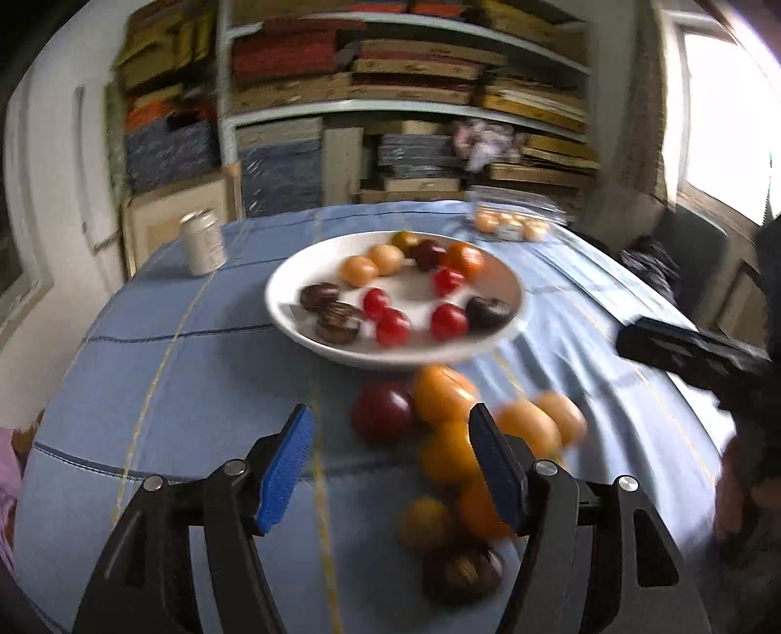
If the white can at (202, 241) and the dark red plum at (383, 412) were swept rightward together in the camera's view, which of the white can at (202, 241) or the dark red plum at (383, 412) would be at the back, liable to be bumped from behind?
the white can
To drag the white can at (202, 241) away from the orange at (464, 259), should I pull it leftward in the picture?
yes
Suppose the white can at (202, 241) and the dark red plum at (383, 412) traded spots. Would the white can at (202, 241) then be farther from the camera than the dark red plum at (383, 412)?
no
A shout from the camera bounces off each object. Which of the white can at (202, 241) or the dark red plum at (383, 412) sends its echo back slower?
the white can
